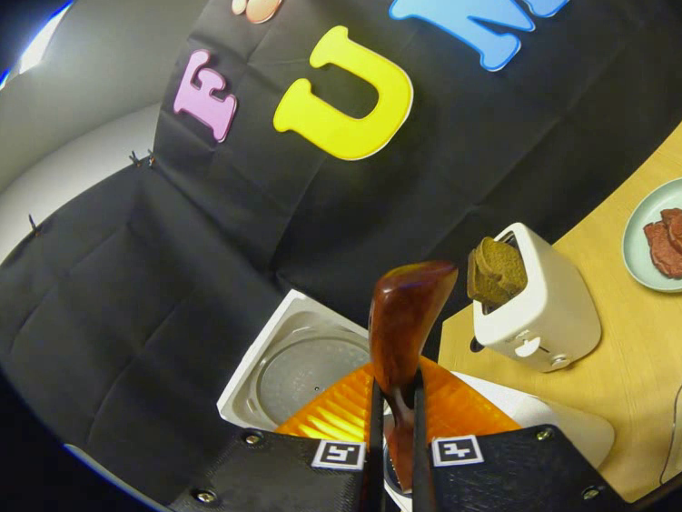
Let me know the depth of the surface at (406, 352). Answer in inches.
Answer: 3.8 inches.
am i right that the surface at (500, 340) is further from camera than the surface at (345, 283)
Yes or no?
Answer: No.
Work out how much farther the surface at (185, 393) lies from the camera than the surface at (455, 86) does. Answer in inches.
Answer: 16.9 inches.
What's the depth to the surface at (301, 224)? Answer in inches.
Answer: 30.7 inches.
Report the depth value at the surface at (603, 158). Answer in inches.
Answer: 15.2 inches.
